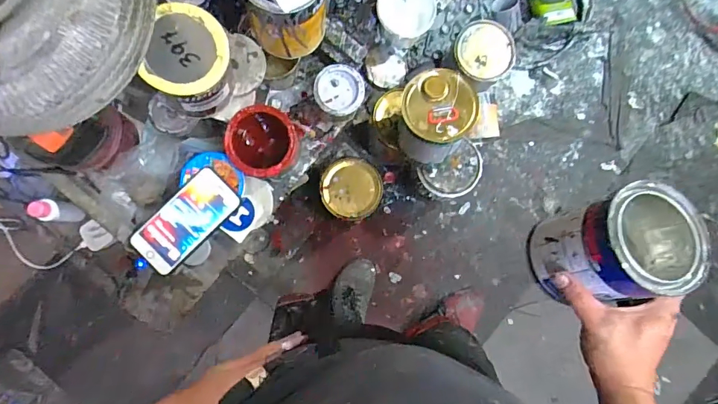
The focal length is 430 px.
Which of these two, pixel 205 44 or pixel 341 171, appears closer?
pixel 205 44

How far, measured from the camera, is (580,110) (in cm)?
136.9

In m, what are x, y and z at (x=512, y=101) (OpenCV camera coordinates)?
(0.487, -0.317, 1.373)

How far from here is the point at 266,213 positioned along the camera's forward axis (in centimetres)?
72.9

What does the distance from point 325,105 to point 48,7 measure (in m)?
0.367

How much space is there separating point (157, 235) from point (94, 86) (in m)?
0.317

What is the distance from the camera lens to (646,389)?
0.396 meters

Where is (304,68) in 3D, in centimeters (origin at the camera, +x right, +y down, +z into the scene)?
(-9.5, -23.2, 75.6)

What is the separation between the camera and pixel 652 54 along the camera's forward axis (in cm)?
140.4

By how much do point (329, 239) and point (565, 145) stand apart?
0.804 meters

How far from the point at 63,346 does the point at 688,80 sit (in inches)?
83.56

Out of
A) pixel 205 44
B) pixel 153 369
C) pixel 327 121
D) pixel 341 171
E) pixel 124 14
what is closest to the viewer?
pixel 124 14

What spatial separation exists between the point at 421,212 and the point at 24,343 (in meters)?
1.267

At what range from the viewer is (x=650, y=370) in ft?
1.318

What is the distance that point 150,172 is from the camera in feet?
2.317

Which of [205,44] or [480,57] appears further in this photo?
[480,57]

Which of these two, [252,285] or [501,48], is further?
[252,285]

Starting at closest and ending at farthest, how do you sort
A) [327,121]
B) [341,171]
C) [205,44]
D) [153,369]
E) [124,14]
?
1. [124,14]
2. [205,44]
3. [327,121]
4. [341,171]
5. [153,369]

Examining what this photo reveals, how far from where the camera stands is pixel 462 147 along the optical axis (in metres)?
1.131

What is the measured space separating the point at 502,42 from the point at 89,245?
1.055 meters

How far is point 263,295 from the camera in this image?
130.8 cm

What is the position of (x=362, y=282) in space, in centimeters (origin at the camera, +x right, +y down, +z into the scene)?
(1.0, 23.0, 123.6)

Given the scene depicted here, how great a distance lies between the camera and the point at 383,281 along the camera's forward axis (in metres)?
1.333
